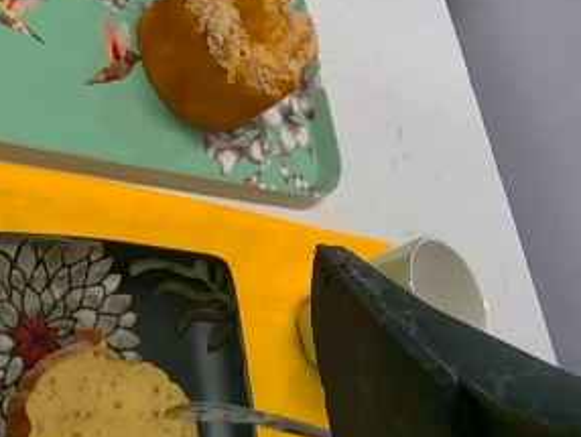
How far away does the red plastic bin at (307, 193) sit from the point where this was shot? I can't tell, because I don't see any red plastic bin.
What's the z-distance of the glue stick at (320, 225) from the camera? This image doesn't seem to have a glue stick in it.
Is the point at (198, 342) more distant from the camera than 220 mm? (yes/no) yes
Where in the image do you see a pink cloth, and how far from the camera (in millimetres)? I'd need a view that shows the pink cloth, and this one doesn't.
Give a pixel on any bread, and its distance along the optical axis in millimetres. (98, 429), 417 mm
